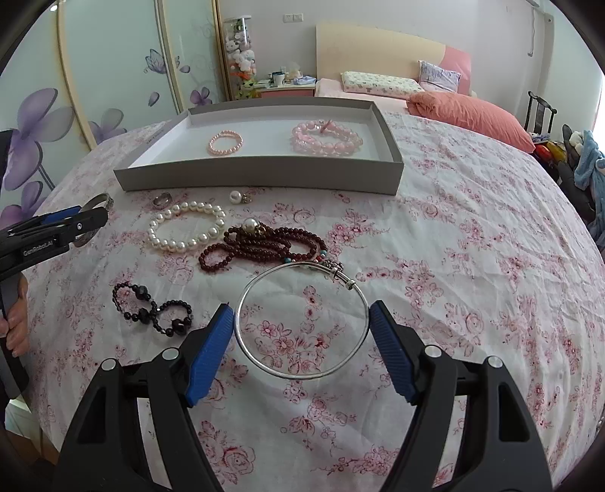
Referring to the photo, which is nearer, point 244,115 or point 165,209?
point 165,209

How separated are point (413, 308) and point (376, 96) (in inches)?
69.25

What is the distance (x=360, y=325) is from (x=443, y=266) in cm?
8.0

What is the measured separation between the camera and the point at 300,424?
0.09 meters

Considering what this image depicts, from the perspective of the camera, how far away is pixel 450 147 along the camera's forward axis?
0.28m

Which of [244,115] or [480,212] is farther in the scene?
[244,115]

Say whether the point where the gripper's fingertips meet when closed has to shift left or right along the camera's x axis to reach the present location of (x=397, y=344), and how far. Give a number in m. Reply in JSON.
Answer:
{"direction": "right", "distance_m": 0.036}

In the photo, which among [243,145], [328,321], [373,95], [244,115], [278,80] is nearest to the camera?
[328,321]

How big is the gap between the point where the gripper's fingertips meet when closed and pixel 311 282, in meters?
0.02

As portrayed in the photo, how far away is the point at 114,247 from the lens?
0.578ft

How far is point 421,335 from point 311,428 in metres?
0.08

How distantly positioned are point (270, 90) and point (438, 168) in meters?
1.86

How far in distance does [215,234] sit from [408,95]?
182.7cm

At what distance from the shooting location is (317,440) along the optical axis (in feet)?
0.28

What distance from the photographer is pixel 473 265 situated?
0.15 meters

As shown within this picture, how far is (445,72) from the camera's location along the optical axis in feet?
4.36

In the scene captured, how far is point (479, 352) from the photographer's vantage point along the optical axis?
10.5cm

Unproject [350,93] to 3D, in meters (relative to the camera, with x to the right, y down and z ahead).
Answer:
(0.351, -1.098, 1.398)

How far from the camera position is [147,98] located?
36.93 inches

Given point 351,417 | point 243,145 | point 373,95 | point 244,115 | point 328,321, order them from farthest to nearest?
point 373,95
point 244,115
point 243,145
point 328,321
point 351,417

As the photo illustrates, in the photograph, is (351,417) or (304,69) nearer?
(351,417)

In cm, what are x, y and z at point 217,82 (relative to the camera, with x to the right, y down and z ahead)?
(-76.9, -148.0, 163.7)

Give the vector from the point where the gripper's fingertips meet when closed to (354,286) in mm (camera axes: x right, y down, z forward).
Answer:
(32, -11, 15)

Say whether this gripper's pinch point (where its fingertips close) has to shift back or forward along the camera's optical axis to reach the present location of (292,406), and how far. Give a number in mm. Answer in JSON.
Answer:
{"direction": "back", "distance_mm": 29}

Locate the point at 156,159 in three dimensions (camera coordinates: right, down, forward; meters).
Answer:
(-0.216, -0.128, 0.281)

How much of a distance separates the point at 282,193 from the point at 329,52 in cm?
208.0

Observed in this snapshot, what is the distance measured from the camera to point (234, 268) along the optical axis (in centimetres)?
15.8
